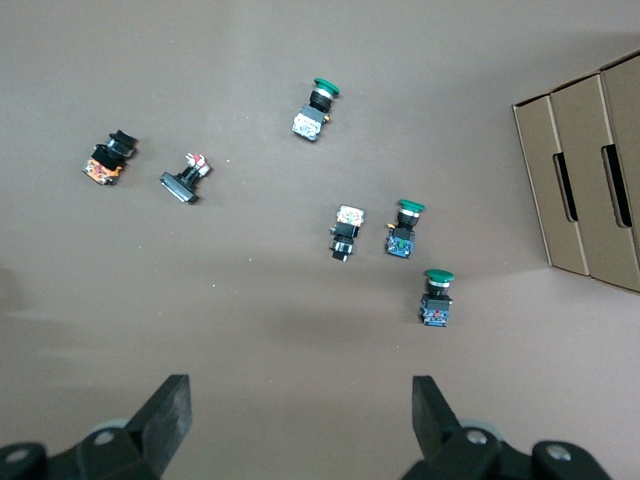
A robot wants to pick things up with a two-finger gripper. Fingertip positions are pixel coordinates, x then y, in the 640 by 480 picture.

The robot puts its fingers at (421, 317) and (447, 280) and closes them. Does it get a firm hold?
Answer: No

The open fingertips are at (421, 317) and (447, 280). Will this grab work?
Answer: No

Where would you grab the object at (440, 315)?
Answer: [[415, 293], [453, 298]]

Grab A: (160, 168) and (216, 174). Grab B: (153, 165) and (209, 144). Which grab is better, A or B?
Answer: A

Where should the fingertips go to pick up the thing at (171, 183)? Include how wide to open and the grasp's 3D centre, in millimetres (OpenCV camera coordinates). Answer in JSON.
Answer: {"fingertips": [[178, 146], [189, 210]], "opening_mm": 90, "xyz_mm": [-195, -89, 543]}

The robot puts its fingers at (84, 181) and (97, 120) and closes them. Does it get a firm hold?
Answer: No

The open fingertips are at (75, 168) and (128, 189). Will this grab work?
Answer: Yes

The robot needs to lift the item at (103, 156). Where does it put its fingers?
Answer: [[106, 188], [120, 126]]

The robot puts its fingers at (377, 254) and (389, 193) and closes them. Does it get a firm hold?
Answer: No

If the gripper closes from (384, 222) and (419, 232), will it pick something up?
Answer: Yes

